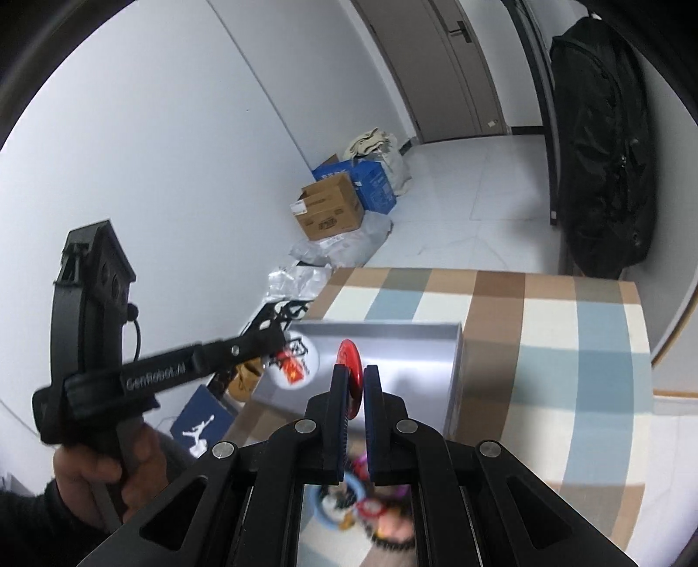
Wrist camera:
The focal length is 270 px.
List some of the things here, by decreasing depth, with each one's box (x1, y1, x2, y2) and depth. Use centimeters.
- blue cardboard box: [313, 161, 397, 214]; 127.6 cm
- clear plastic bag: [264, 266, 332, 302]; 111.8 cm
- clear plastic bag: [290, 211, 392, 268]; 110.5 cm
- brown cardboard box: [291, 173, 364, 240]; 109.0 cm
- blue cardboard box: [170, 385, 236, 458]; 74.0 cm
- blue ring: [307, 472, 366, 531]; 17.7 cm
- white round badge: [266, 330, 320, 390]; 17.7 cm

